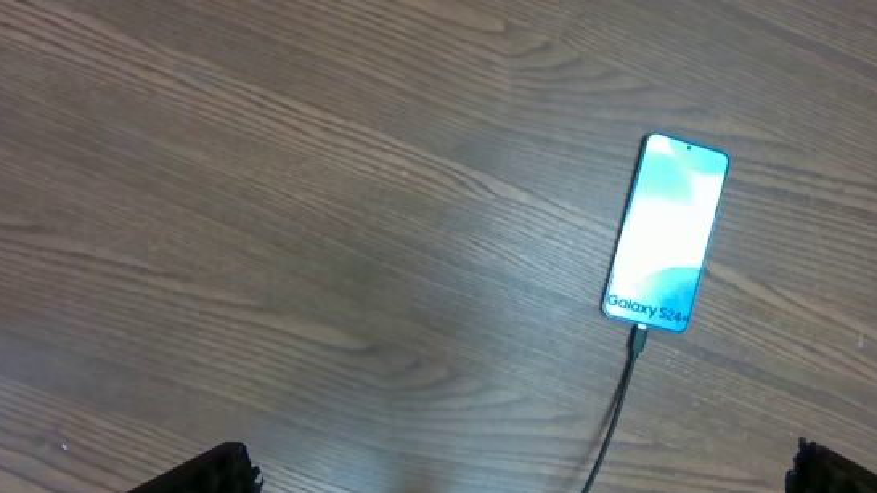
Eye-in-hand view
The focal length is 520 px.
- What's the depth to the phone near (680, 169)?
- It's roughly 0.432 m from the lens.
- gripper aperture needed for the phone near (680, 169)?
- Just about 0.072 m.
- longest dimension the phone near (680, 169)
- Estimated 0.154 m.
